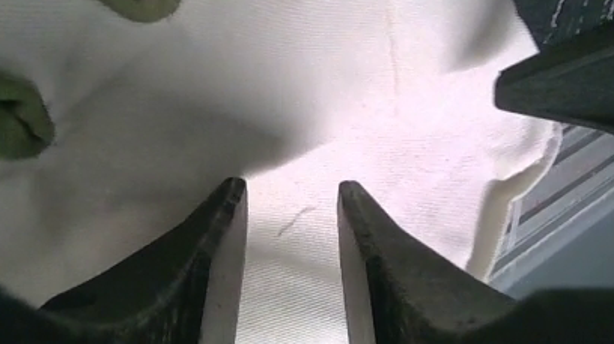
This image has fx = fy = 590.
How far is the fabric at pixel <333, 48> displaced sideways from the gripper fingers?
Right 0.4 inches.

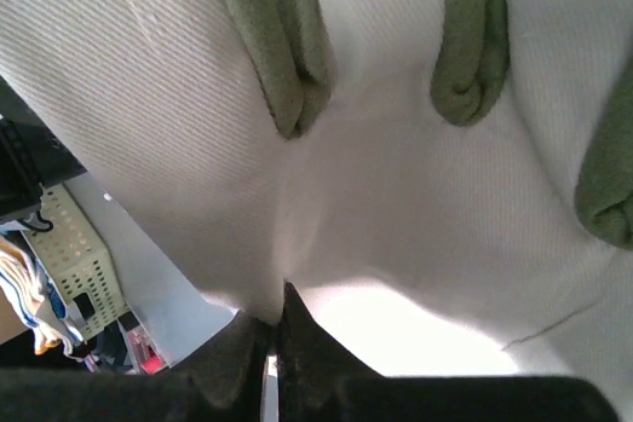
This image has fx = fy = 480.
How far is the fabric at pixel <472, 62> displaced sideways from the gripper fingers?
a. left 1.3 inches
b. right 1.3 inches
b

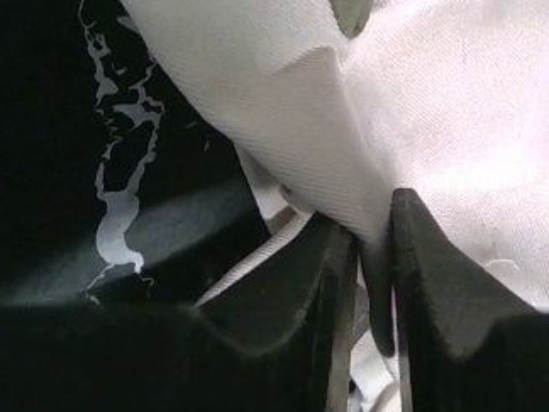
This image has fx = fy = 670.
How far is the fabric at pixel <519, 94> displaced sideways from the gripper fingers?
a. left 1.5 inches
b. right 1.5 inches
b

